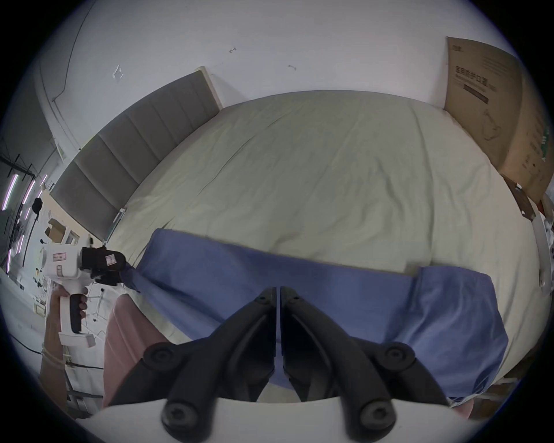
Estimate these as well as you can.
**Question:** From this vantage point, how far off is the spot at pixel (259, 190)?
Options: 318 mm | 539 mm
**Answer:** 318 mm

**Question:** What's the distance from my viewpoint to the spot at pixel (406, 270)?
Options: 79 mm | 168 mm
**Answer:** 168 mm

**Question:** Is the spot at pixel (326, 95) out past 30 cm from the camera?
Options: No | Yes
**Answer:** Yes

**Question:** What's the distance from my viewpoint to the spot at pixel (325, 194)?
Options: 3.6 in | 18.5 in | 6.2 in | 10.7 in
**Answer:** 10.7 in

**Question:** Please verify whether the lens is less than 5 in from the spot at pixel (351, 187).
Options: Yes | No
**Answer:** No

